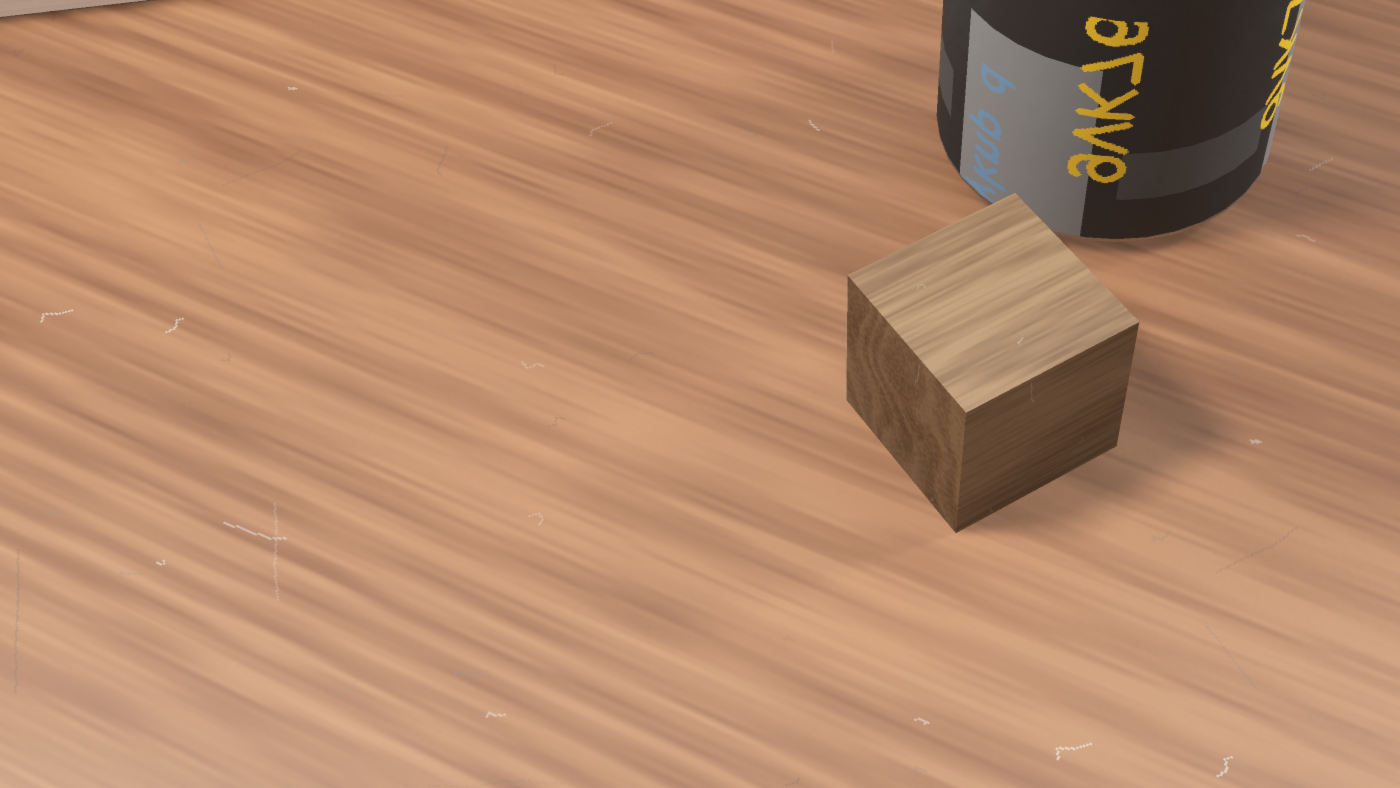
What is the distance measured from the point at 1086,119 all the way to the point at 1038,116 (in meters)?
0.010

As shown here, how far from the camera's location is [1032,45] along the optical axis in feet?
1.358

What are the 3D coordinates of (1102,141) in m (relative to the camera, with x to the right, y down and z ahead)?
(0.081, -0.051, 0.425)

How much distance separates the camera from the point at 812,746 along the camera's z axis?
1.257 ft

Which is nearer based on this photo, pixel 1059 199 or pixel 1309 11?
pixel 1059 199

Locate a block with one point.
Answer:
[987, 360]

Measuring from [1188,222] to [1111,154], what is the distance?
1.21 inches

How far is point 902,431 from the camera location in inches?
16.18

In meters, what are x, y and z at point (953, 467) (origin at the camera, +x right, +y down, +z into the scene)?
(0.048, 0.014, 0.396)

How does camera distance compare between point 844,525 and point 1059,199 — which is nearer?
point 844,525

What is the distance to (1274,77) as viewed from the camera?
429mm

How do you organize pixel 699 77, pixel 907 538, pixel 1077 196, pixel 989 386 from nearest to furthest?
1. pixel 989 386
2. pixel 907 538
3. pixel 1077 196
4. pixel 699 77

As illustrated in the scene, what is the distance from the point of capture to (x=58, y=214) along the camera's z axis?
47.4cm

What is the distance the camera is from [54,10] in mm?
513

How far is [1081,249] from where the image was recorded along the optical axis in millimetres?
453

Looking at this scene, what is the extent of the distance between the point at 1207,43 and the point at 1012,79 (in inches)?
1.57

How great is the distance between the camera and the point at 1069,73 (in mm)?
414

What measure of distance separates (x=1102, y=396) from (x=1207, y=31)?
0.073m
